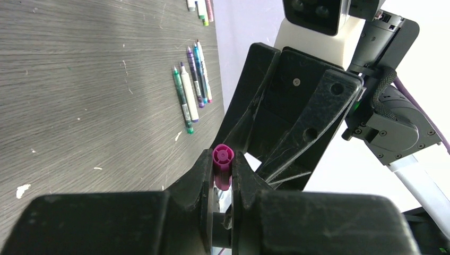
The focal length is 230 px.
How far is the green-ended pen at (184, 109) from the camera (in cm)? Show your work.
True size ≈ 12.0 cm
Opposite edges: (174, 66), (191, 134)
Size in the image = √((191 - 174)² + (134 - 66)²) = 70 px
Depth = focal length · true size / size in the image = 230 · 12.0 / 70 = 39.4 cm
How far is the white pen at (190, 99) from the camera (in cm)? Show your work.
True size ≈ 10.9 cm
Opposite edges: (181, 62), (196, 121)
Size in the image = √((196 - 181)² + (121 - 62)²) = 61 px
Depth = focal length · true size / size in the image = 230 · 10.9 / 61 = 41.1 cm
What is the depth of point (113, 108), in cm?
24.0
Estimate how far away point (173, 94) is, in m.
0.365
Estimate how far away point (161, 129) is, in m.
0.330
